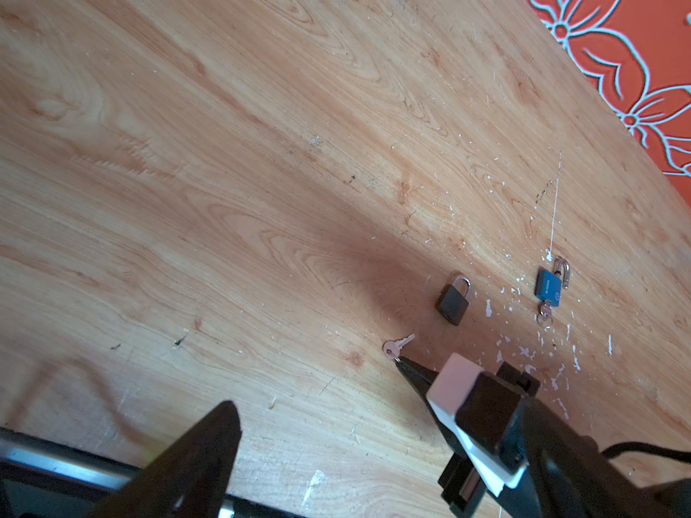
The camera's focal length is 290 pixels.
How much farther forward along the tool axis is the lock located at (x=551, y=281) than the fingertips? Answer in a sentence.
The lock located at (x=551, y=281) lies ahead of the gripper tips, along the gripper axis, by 26.3 centimetres.

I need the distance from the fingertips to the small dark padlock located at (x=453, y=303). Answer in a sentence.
The small dark padlock located at (x=453, y=303) is located 23.3 centimetres from the end effector's fingertips.

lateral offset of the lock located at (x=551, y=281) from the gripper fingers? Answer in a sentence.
For the fingers to line up with the lock located at (x=551, y=281), the hand should shift 23.4 centimetres right.

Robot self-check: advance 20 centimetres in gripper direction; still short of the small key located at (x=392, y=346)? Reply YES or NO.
NO

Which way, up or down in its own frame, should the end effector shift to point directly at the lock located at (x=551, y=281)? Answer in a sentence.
In the gripper's own frame, the vertical direction toward the lock located at (x=551, y=281) is down.

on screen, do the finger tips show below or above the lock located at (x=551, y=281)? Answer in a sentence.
In the picture, the finger tips are below the lock located at (x=551, y=281).

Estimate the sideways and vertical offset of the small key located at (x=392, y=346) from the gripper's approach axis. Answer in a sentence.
To center the small key located at (x=392, y=346) on the tool axis, the gripper moves 1.7 centimetres right and 12.0 centimetres down.

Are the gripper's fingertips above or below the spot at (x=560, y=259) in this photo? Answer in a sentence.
The gripper's fingertips appear below the spot at (x=560, y=259) in the photo.

